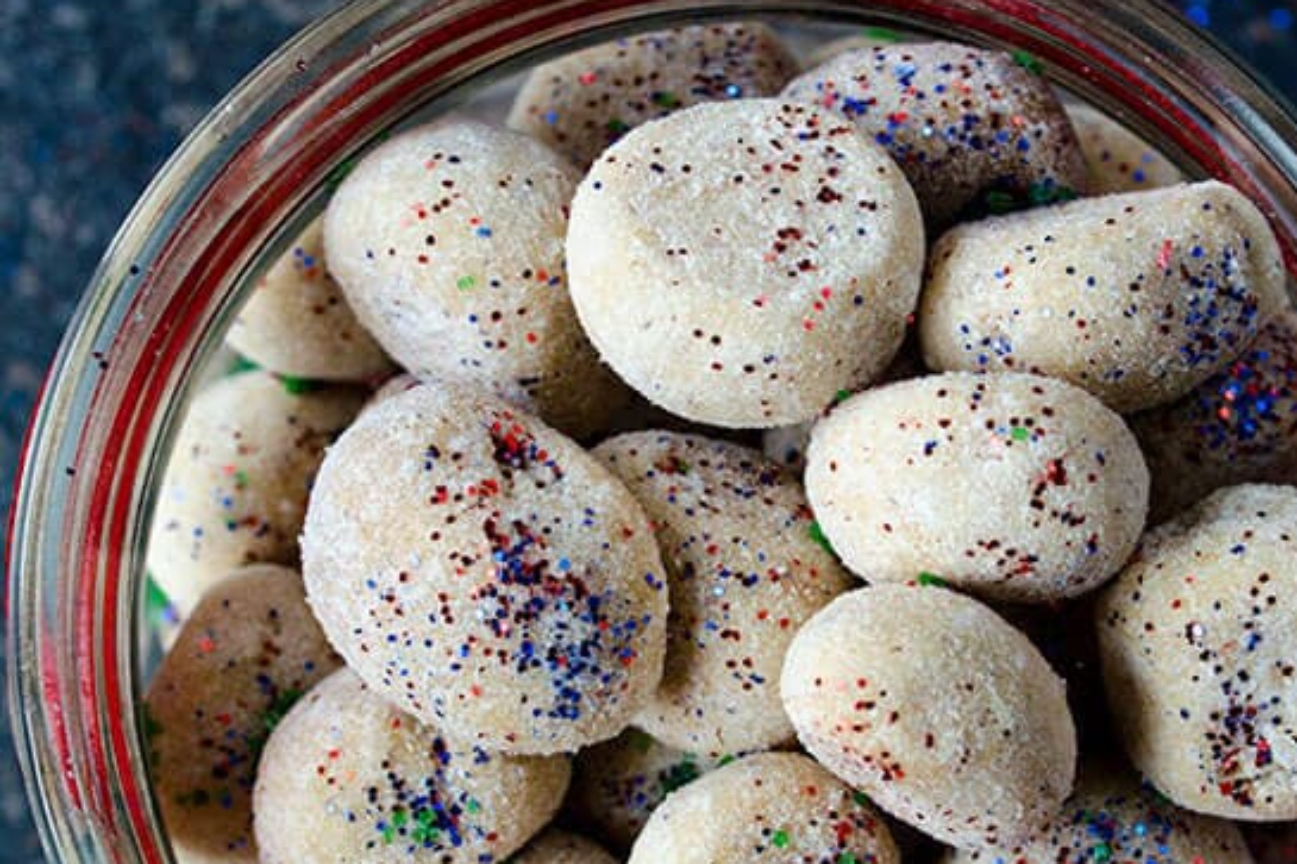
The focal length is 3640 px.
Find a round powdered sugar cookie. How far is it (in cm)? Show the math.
Position in the image: (484, 572)
Opposite edges: (348, 432), (627, 715)
Size in pixels = sqrt((627 - 348)**2 + (715 - 432)**2) = 397 px
True size ~ 2.9 cm
Distance = focal length * true size / size in pixels = 3640 * 2.9 / 397 = 26.6 cm
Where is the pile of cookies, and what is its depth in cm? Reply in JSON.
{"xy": [762, 650], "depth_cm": 27.3}
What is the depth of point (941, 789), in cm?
26.0
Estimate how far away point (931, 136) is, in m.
0.28
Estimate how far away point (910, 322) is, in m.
0.28
